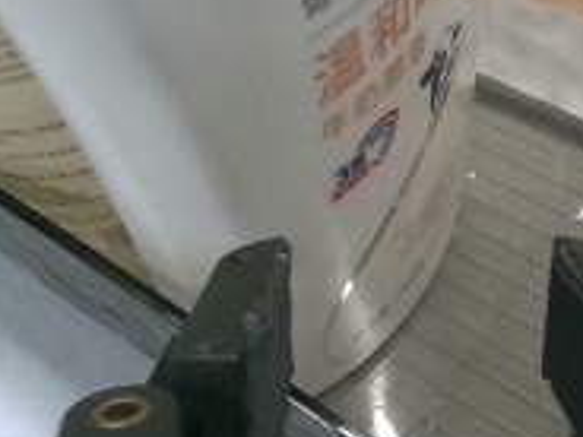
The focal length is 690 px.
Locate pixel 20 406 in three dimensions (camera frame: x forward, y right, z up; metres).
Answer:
(0.205, -0.078, -0.055)

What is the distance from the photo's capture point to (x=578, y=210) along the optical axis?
0.704 ft

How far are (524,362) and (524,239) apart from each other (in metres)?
0.041

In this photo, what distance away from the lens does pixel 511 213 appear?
21.6cm

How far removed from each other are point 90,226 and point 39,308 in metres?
0.070

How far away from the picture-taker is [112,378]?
205 mm

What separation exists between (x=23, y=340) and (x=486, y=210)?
0.150 meters

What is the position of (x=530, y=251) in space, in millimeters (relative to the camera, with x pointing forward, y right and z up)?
(209, 75, -10)

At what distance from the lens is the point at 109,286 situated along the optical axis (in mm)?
145

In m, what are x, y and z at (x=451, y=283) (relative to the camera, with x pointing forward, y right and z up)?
(0.206, 0.049, -0.020)

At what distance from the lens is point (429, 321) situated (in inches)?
7.89

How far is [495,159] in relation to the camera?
8.99 inches

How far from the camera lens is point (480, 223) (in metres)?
0.217

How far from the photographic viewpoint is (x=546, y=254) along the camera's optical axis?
20.7 centimetres

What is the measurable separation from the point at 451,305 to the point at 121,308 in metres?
0.097

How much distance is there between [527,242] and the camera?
0.691 ft
